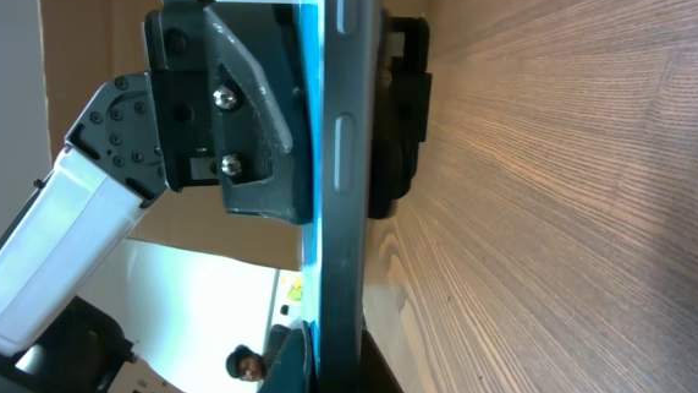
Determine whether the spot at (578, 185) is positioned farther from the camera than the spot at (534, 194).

No.

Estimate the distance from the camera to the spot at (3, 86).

225.9 cm.

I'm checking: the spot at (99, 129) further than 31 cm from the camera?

No.

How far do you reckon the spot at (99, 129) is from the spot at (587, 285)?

29.4 cm.

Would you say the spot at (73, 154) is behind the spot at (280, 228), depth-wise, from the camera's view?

No.

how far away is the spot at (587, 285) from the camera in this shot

24.4 cm.

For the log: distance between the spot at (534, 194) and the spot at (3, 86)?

299.6 cm.

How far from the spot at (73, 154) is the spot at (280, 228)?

70.7 cm.

